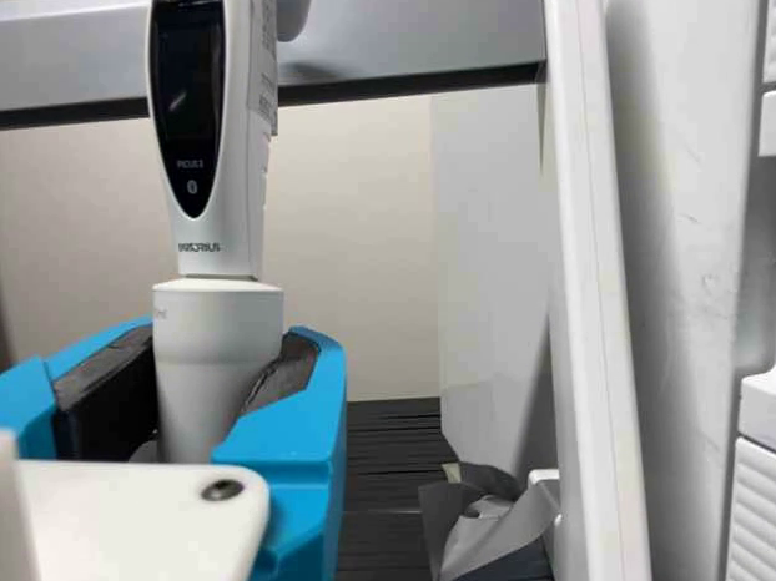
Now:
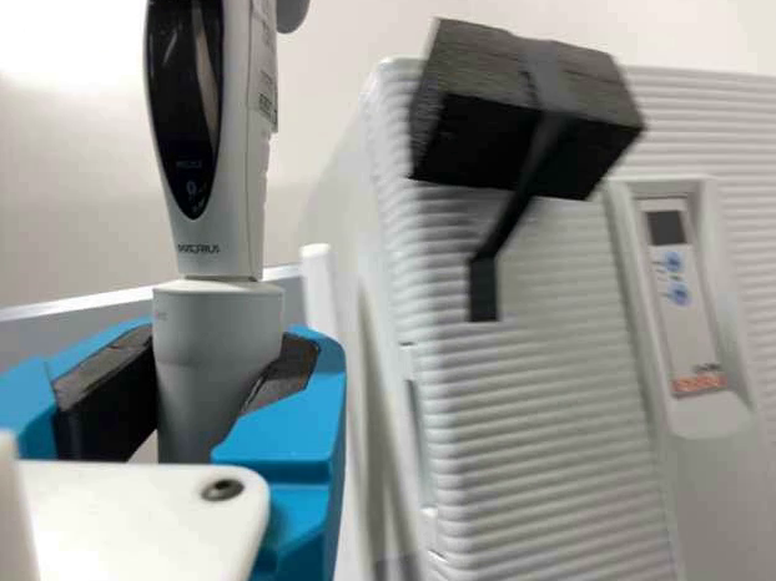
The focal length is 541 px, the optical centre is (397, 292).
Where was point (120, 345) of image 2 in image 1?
on the gripper
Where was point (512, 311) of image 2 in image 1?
out of view
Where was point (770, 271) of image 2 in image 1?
out of view
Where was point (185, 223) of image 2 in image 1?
moved
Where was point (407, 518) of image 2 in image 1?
[678, 382]
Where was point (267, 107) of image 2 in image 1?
on the gripper
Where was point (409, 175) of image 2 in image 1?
out of view
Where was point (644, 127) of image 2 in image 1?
out of view
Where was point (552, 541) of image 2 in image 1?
out of view
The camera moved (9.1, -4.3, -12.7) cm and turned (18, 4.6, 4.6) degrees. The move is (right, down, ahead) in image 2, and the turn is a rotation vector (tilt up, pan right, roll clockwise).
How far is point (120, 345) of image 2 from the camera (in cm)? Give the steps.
In image 1: it moves with the camera, so can't triangulate
Estimated depth ~ 11.3 cm
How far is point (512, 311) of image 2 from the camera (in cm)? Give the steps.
In image 1: out of view, so can't triangulate
Estimated depth ~ 29.3 cm
